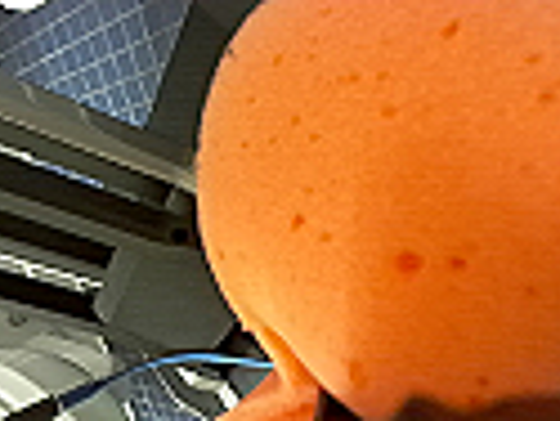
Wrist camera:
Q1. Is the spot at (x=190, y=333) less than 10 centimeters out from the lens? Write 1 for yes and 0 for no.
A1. 0

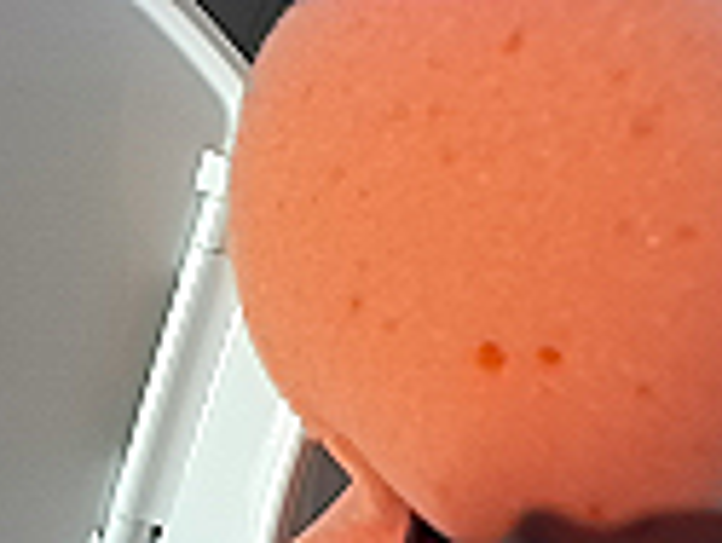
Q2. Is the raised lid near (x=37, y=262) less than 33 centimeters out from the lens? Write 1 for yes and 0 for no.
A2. 1

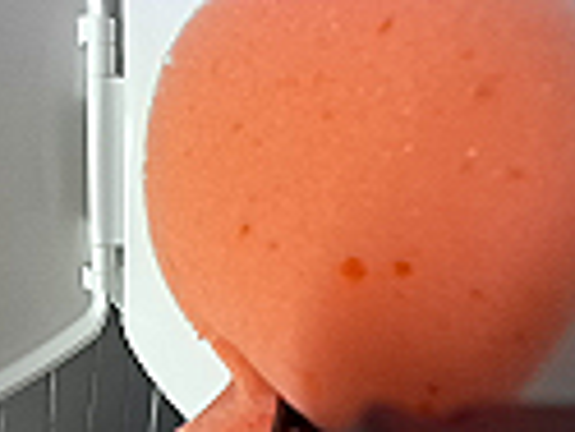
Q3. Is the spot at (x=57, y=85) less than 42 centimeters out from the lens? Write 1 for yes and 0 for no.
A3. 1

